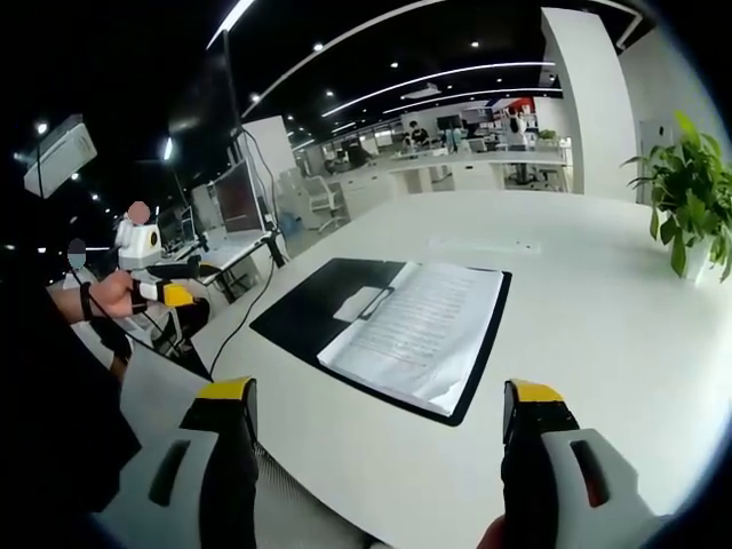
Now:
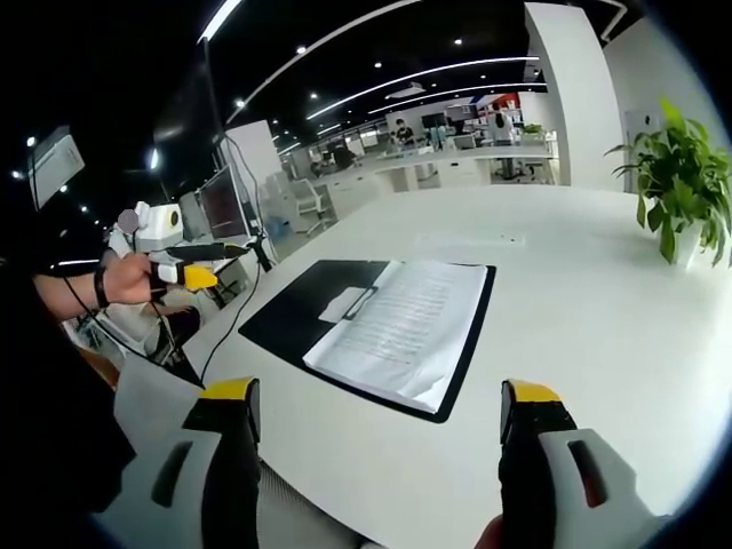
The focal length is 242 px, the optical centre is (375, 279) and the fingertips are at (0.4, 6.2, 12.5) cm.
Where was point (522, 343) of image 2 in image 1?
[535, 349]
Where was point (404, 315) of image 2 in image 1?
[420, 317]
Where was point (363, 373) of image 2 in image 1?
[378, 374]
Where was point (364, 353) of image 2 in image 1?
[380, 354]
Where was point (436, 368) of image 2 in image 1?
[452, 372]
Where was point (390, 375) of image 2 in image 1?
[406, 377]
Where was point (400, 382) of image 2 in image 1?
[416, 384]
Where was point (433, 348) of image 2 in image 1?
[449, 351]
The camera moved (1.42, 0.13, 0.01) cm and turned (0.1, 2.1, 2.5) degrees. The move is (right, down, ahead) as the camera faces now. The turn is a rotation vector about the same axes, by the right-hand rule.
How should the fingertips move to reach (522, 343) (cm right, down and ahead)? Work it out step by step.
In image 1: (535, 349)
Lens distortion: too large to triangulate
Estimated depth ≈ 27.0 cm
Right of the camera ≈ 19.4 cm
Down from the camera ≈ 8.5 cm
From the fingertips = (right, down, depth) - fingertips = (19.4, 8.5, 27.0) - (0.4, 6.2, 12.5) = (19.0, 2.3, 14.5) cm
Would closing now pinch that exact spot? no
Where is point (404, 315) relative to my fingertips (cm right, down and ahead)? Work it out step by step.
In image 1: (420, 317)
Lens distortion: small
Corrected for the turn = (420, 317) rotated by (-0.1, -2.1, -2.5) degrees = (413, 315)
Shift in x = 413 - 404 = 9 px, too small to triangulate
Estimated depth ≈ 37.8 cm
Right of the camera = (x - centre x) · depth / focal length = (404 - 375) · 37.8 / 242 = 4.5 cm
Down from the camera = (y - centre y) · depth / focal length = (315 - 279) · 37.8 / 242 = 5.6 cm
From the fingertips = (right, down, depth) - fingertips = (4.5, 5.6, 37.8) - (0.4, 6.2, 12.5) = (4.1, -0.6, 25.3) cm
Would closing now pinch that exact spot? no
